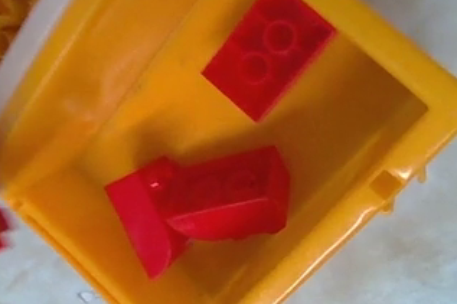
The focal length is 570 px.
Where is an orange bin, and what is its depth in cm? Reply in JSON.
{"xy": [114, 95], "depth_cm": 26.2}
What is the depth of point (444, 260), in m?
0.238
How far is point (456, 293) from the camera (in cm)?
23.9
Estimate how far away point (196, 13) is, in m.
0.254
